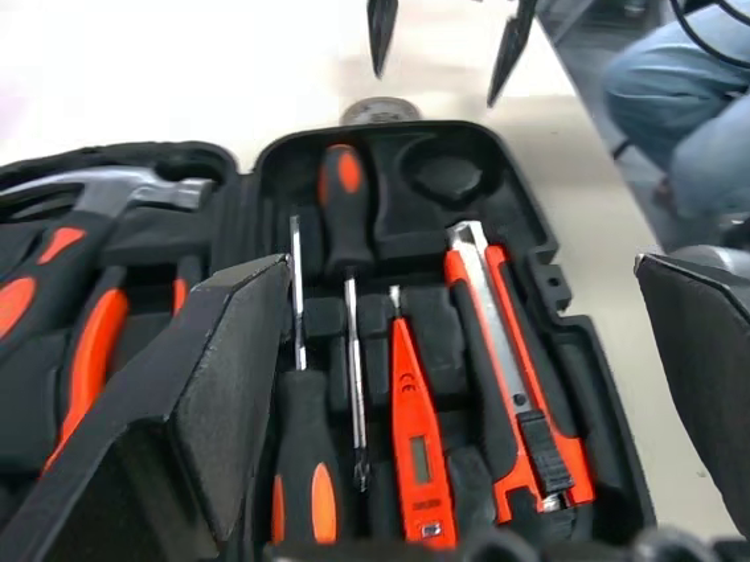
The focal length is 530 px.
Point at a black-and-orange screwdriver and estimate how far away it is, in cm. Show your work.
Pixel: (418, 450)
Edge pixels: (392, 421), (435, 415)
Apparent span = √((435 − 392)² + (421 − 415)²) = 43 px
Actual span ≈ 1.6 cm
Depth = focal length × actual span ÷ apparent span = 530 × 1.6 ÷ 43 = 19.7 cm
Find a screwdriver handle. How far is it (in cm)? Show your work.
Pixel: (341, 181)
Edge pixels: (323, 212), (368, 209)
Apparent span = √((368 − 323)² + (212 − 209)²) = 45 px
Actual span ≈ 2.2 cm
Depth = focal length × actual span ÷ apparent span = 530 × 2.2 ÷ 45 = 25.9 cm
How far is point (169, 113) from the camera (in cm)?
32.5
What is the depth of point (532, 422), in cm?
19.4
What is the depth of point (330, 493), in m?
0.176
